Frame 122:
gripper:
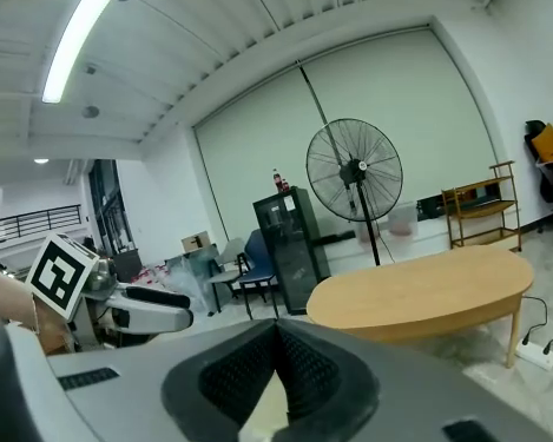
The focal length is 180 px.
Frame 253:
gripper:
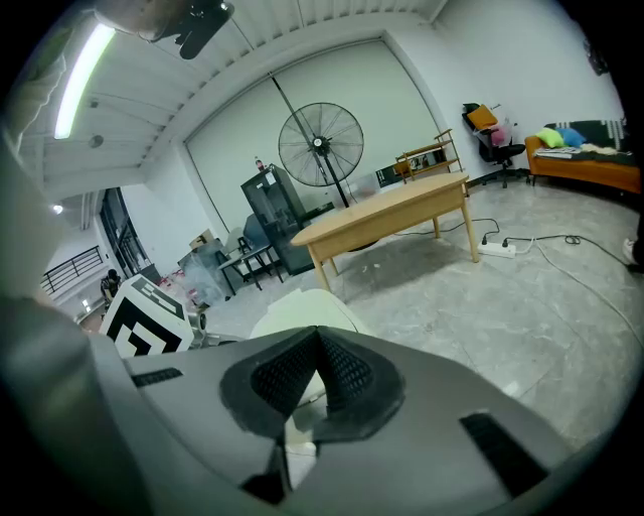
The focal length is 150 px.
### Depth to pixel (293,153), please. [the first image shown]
2.00 meters

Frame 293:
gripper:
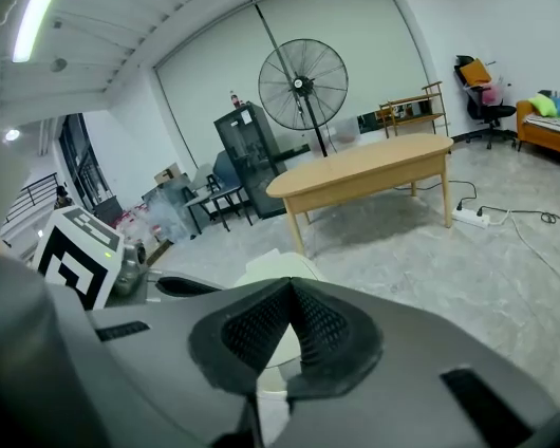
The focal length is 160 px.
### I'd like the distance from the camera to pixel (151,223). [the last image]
2.07 meters

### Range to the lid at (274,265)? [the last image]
0.40 meters

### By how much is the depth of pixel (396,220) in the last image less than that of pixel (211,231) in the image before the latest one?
1.19 meters

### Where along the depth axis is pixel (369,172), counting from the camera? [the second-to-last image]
1.47 meters

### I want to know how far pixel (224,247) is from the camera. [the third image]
1.49 meters

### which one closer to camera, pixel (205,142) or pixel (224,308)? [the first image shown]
pixel (224,308)

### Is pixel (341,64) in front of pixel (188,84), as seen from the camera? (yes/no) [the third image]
yes

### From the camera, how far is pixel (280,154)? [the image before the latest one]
1.24 meters

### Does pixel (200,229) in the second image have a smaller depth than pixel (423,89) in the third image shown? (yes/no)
no

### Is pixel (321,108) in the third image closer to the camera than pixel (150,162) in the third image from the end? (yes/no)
yes

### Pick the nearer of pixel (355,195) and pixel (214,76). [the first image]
pixel (355,195)

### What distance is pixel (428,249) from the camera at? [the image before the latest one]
0.93 meters

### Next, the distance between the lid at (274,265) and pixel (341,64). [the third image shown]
1.43 meters

